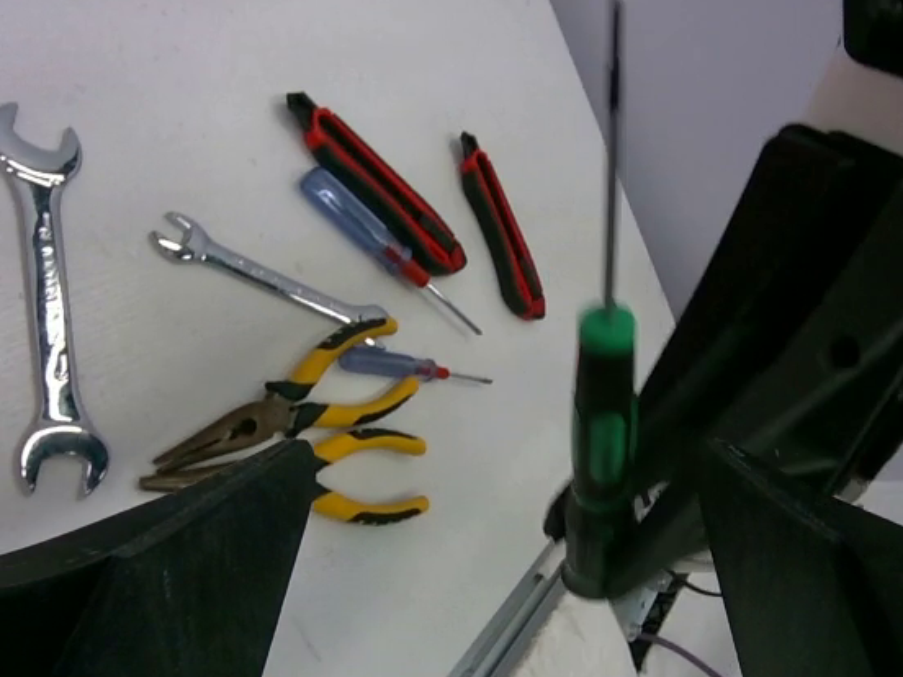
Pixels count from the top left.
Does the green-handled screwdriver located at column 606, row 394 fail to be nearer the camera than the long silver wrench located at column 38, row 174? No
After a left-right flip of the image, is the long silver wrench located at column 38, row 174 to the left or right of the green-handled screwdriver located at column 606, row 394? Right
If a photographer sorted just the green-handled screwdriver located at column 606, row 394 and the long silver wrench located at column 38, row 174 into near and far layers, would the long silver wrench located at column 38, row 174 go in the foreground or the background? The background
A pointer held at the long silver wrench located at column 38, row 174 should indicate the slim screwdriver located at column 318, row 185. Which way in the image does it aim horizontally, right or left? Right
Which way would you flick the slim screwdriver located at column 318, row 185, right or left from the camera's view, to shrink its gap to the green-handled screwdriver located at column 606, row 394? Right
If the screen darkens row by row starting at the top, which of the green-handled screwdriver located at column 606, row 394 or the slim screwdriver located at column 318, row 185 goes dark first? The slim screwdriver
